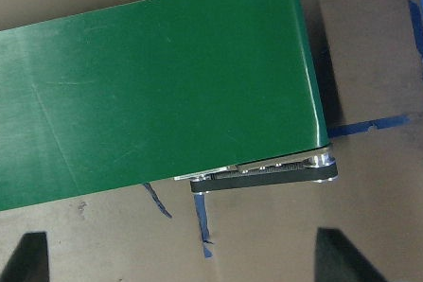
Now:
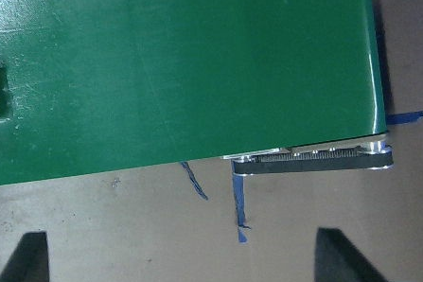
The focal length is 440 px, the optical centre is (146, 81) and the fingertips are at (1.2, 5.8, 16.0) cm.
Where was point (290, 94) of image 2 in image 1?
[232, 115]
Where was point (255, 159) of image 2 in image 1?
[209, 177]
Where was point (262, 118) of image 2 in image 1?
[207, 140]
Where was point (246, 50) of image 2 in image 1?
[185, 78]
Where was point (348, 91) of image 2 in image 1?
[288, 110]
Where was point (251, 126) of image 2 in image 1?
[197, 147]
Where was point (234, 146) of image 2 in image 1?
[182, 167]
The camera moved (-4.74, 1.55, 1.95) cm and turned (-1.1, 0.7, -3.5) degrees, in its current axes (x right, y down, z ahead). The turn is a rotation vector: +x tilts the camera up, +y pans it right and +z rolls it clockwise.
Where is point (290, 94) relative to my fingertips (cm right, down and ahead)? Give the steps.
Match in image 1: (232, 115)
Lens distortion: small
With the camera's turn undone = (232, 115) rotated by (1.1, -0.7, 3.5) degrees = (224, 111)
Shift in x = 224 - 290 = -66 px
Pixels from centre = 224 - 146 = 78 px
Depth = (focal length · move right - pixels from centre · move ahead) / shift = (440 · (-4.74) - 78 · 1.95) / (-66) = (-2085.6 - 152.1) / (-66) = -2237.7 / (-66) = 33.9 cm
Right of the camera = (x - centre x) · depth / focal length = (290 - 146) · 33.9 / 440 = 11.1 cm
Down from the camera = (y - centre y) · depth / focal length = (94 - 81) · 33.9 / 440 = 1.0 cm
From the fingertips = (right, down, depth) - fingertips = (11.1, 1.0, 33.9) - (1.2, 5.8, 16.0) = (9.9, -4.8, 17.9) cm
Would closing now pinch that exact spot? no
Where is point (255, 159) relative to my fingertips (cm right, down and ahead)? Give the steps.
Match in image 1: (209, 177)
Lens distortion: small
With the camera's turn undone = (209, 177) rotated by (1.1, -0.7, 3.5) degrees = (198, 172)
Shift in x = 198 - 255 = -57 px
Pixels from centre = 198 - 146 = 52 px
Depth = (focal length · move right - pixels from centre · move ahead) / shift = (440 · (-4.74) - 52 · 1.95) / (-57) = (-2085.6 - 101.4) / (-57) = -2187 / (-57) = 38.4 cm
Right of the camera = (x - centre x) · depth / focal length = (255 - 146) · 38.4 / 440 = 9.5 cm
Down from the camera = (y - centre y) · depth / focal length = (159 - 81) · 38.4 / 440 = 6.8 cm
From the fingertips = (right, down, depth) - fingertips = (9.5, 6.8, 38.4) - (1.2, 5.8, 16.0) = (8.3, 1.0, 22.4) cm
Would closing now pinch that exact spot? no
